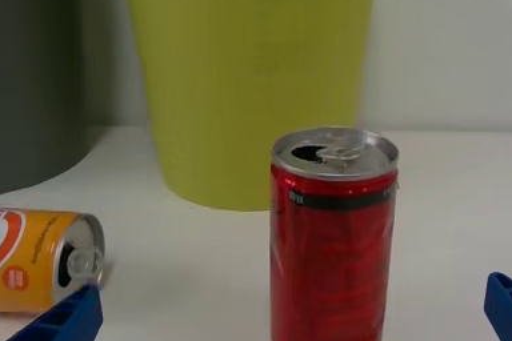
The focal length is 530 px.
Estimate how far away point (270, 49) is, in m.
0.336
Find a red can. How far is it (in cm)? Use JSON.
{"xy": [334, 255], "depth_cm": 20.3}
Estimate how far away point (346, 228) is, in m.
0.199
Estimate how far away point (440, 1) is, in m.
0.493
